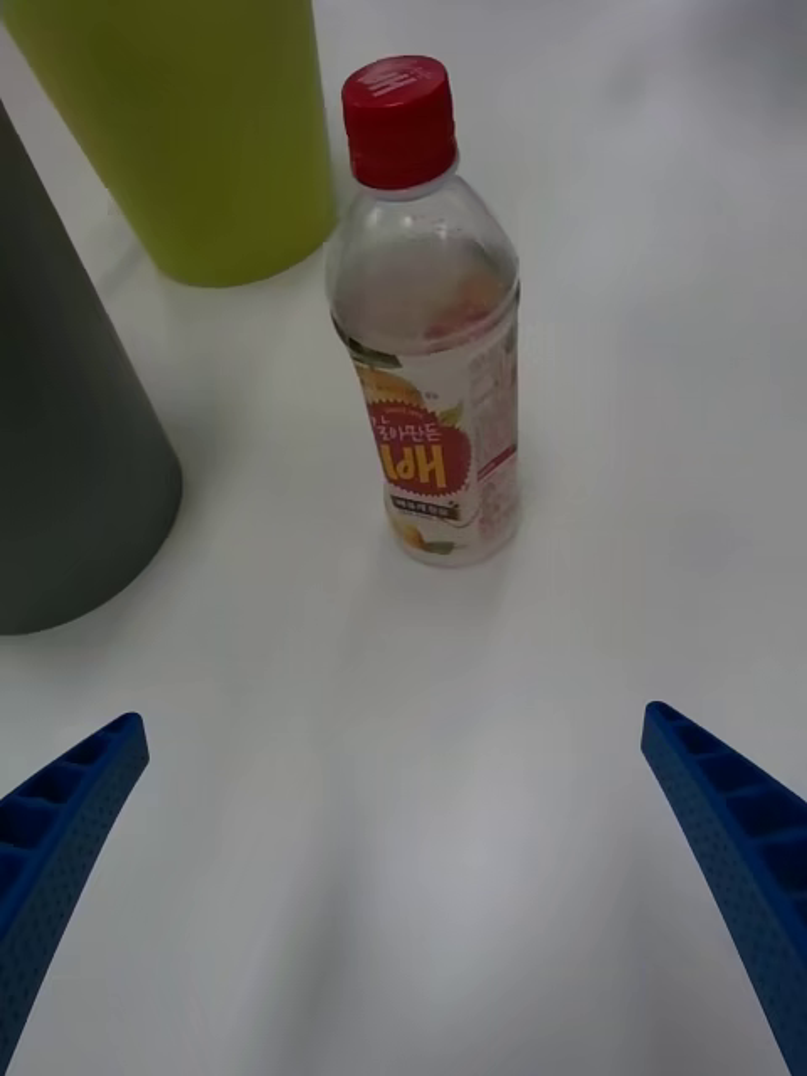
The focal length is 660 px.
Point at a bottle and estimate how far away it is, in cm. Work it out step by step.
Location: (427, 345)
Opposite edges: (330, 310), (516, 310)
Apparent span = 516 - 330 = 186 px
Actual span ≈ 6.3 cm
Depth = focal length · actual span / apparent span = 660 · 6.3 / 186 = 22.4 cm
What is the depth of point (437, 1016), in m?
0.239
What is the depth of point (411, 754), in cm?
29.0
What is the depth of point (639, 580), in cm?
31.7
